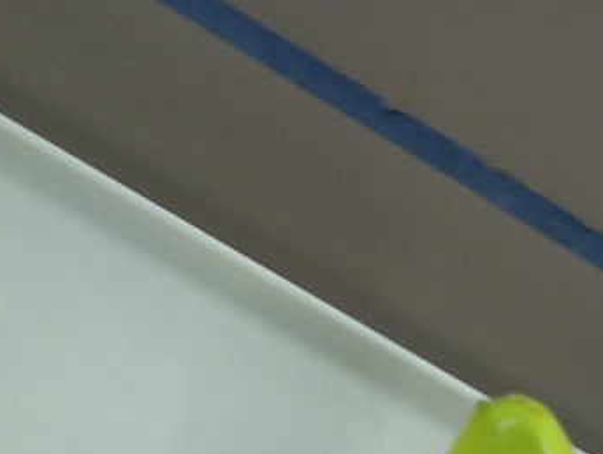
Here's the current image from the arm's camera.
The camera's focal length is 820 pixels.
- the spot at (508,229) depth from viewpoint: 23.1 cm
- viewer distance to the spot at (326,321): 22.2 cm
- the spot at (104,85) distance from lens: 23.5 cm
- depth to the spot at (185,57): 23.6 cm
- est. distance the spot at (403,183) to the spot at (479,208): 2.3 cm
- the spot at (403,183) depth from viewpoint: 23.2 cm
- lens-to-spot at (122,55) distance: 23.6 cm
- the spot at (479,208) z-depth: 23.1 cm
